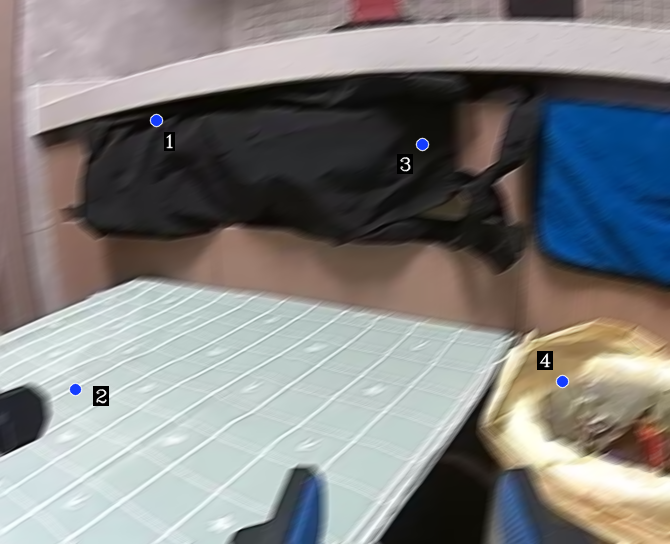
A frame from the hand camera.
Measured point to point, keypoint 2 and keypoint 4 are 0.478 metres apart.
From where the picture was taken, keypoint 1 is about 0.776 metres away.
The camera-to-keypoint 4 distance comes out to 0.464 metres.
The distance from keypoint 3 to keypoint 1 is 0.439 metres.
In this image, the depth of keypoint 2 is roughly 0.488 metres.
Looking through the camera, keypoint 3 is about 0.557 metres away.
